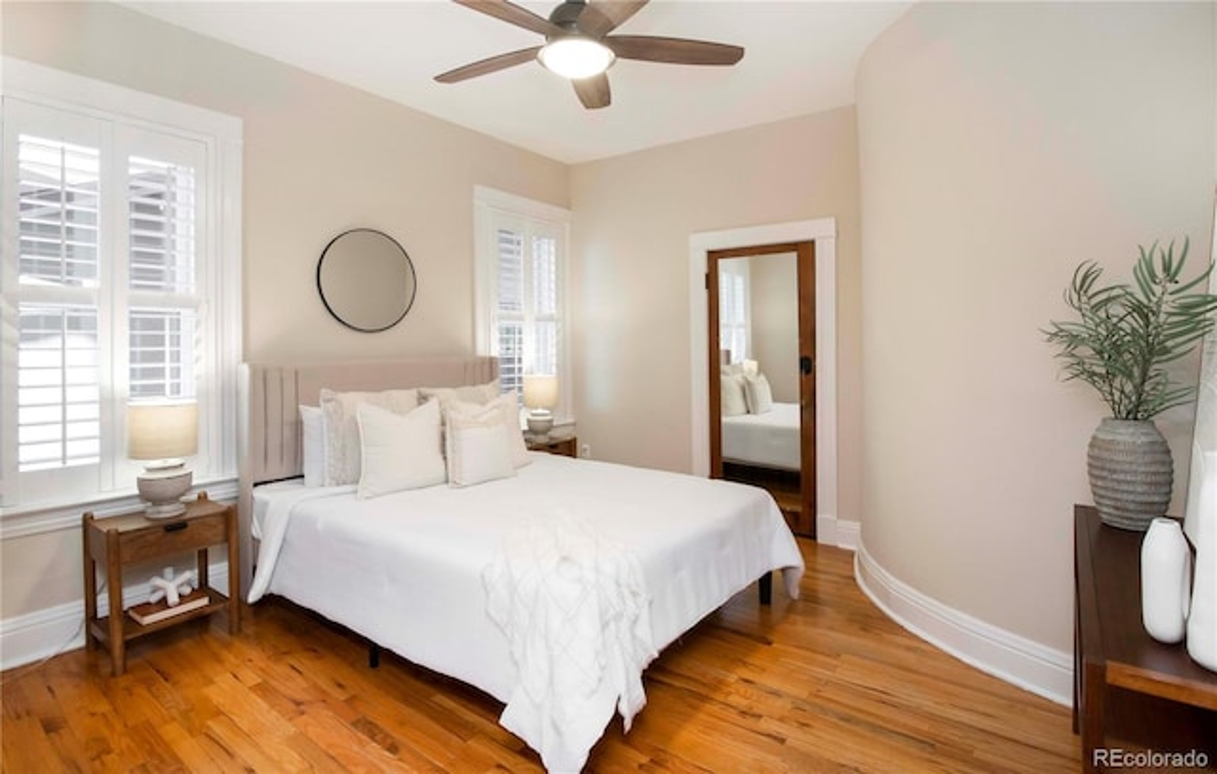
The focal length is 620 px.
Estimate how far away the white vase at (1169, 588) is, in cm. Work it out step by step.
Endpoints: (1166, 517), (1166, 644)
Physical span ≈ 23.0 cm
Span in the image = 644 − 517 = 127 px
Depth = focal length × physical span ÷ span in the image = 620 × 23.0 ÷ 127 = 112.3 cm
